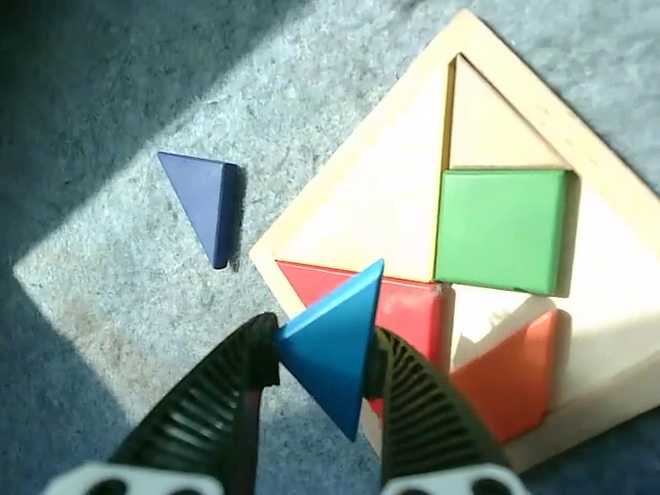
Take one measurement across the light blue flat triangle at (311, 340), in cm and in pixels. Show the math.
Real size ≈ 2.3 cm
Endpoints: (277, 334), (367, 350)
Size in pixels = √((367 − 277)² + (350 − 334)²) = 91 px
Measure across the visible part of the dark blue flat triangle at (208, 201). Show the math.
Real size ≈ 2.9 cm
Endpoints: (185, 213), (240, 185)
Size in pixels = √((240 − 185)² + (213 − 185)²) = 62 px
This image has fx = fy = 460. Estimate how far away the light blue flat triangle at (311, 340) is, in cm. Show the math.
Distance from the camera = focal length × real size ÷ size in pixels = 460 × 2.3 ÷ 91 = 11.6 cm
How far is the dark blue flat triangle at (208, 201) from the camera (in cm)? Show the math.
Distance from the camera = focal length × real size ÷ size in pixels = 460 × 2.9 ÷ 62 = 21.5 cm
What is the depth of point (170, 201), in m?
0.234
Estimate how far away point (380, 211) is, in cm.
16.0
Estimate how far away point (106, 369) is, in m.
0.278
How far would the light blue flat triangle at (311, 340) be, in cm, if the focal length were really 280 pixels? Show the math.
Distance from the camera = focal length × real size ÷ size in pixels = 280 × 2.3 ÷ 91 = 7.1 cm
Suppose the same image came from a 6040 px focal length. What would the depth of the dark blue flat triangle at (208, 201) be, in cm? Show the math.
Distance from the camera = focal length × real size ÷ size in pixels = 6040 × 2.9 ÷ 62 = 282.5 cm
